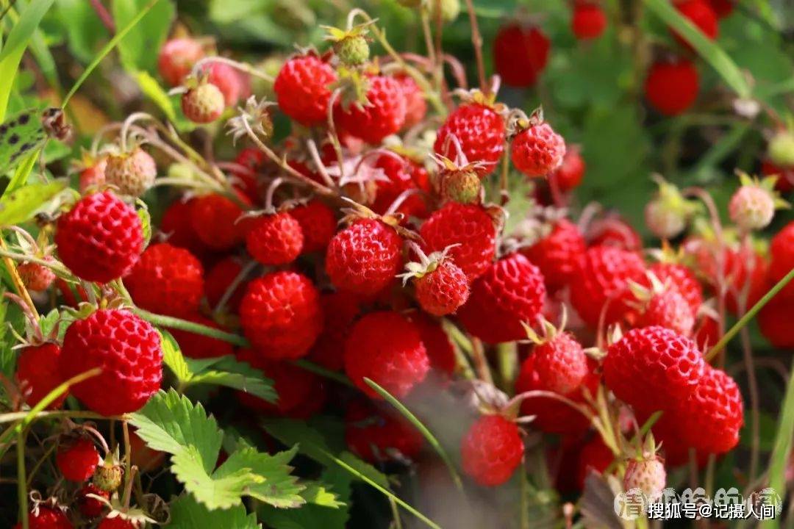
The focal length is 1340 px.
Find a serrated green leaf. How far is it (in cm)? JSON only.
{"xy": [266, 477], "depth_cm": 19.9}
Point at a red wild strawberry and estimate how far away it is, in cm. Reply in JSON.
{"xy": [115, 359], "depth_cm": 18.3}
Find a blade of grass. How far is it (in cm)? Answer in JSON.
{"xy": [420, 428], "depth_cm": 20.5}
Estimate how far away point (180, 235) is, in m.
0.236
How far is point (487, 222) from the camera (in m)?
0.202
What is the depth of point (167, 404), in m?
0.201
